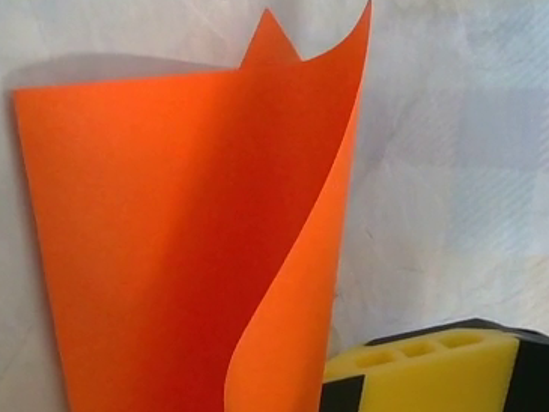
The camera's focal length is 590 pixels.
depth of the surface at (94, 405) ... 9.0 cm
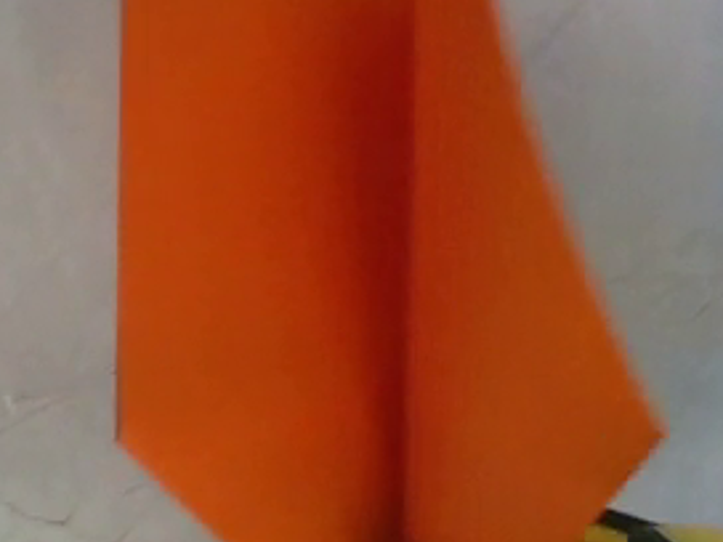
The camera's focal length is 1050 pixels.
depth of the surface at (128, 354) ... 18.9 cm
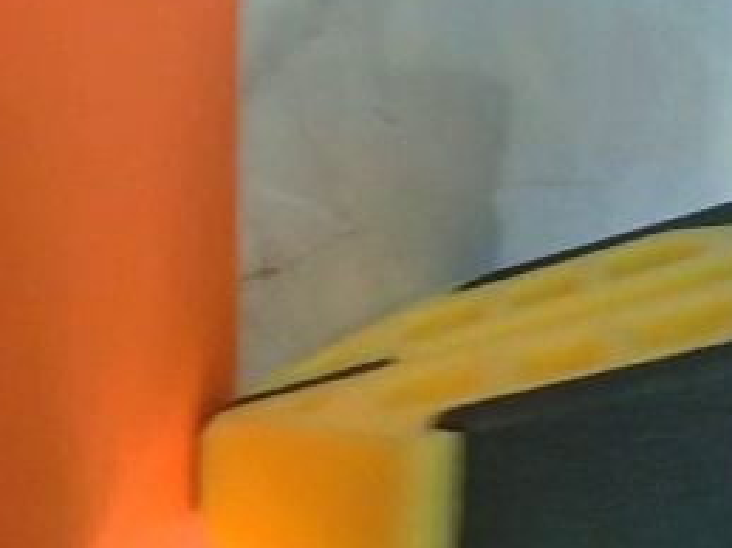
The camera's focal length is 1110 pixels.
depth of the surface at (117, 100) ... 10.4 cm
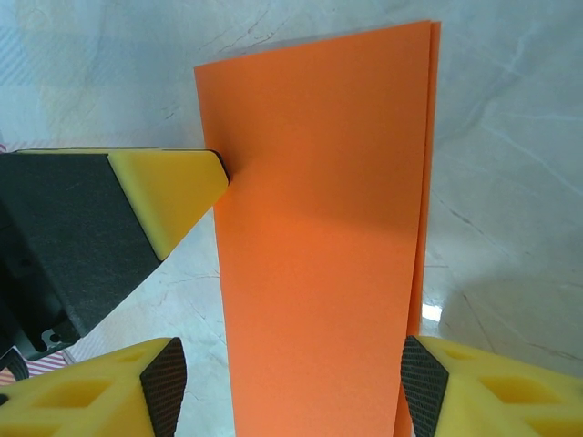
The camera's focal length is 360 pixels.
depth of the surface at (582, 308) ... 7.2 cm
